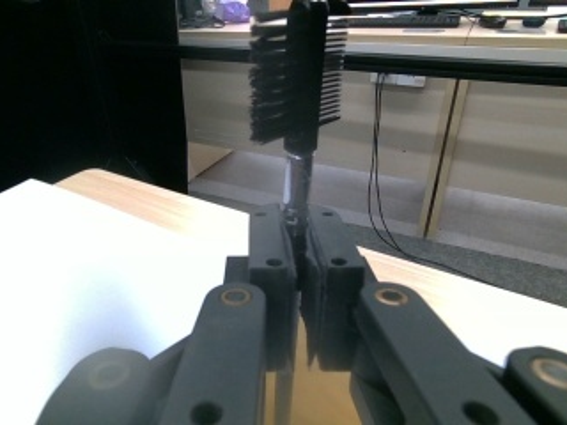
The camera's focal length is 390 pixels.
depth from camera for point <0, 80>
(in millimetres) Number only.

1018

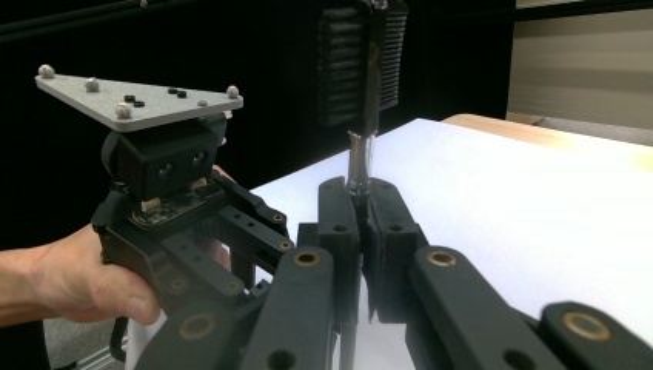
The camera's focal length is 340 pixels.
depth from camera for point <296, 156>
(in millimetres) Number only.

1233

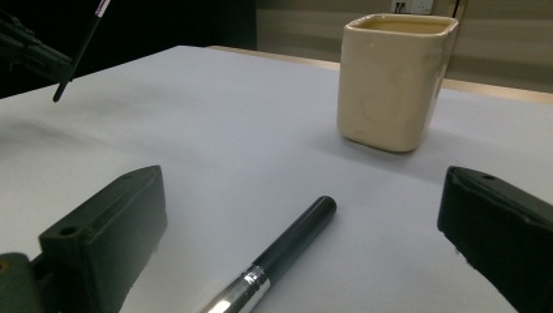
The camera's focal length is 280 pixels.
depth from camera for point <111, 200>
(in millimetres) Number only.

67

